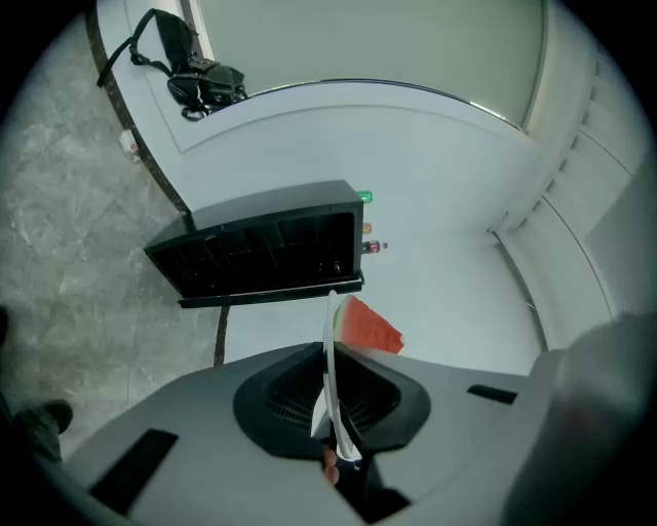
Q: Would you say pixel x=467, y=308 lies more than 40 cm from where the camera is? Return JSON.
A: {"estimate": true}
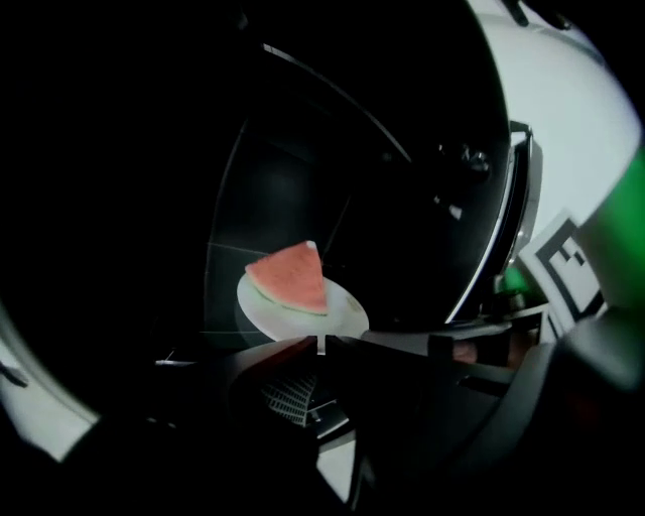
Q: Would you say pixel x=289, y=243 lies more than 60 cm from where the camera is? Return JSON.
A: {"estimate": false}
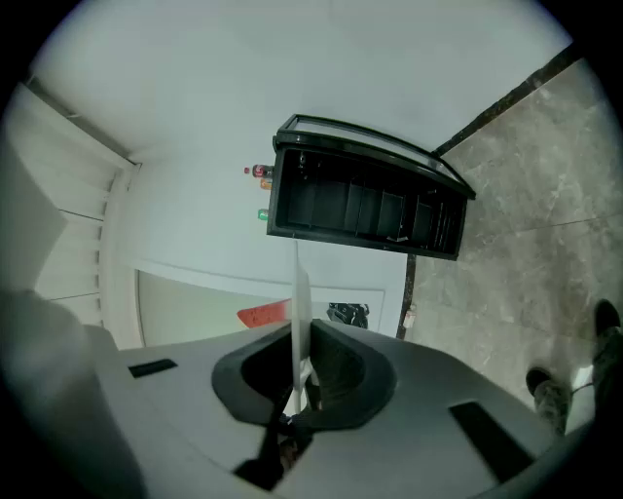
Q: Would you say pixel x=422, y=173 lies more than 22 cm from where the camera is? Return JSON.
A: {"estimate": true}
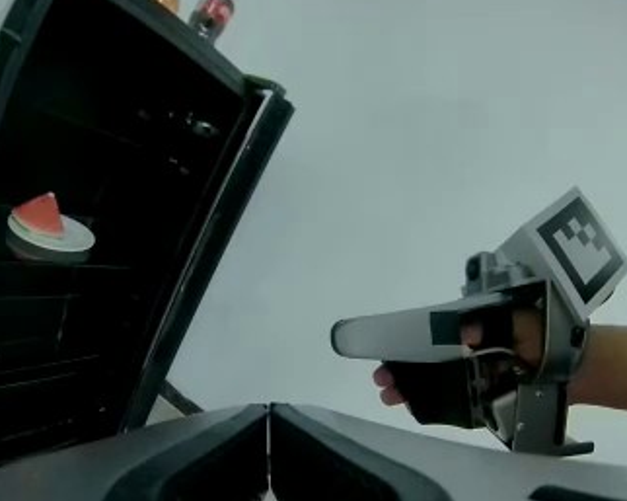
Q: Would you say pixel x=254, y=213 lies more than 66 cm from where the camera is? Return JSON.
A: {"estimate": true}
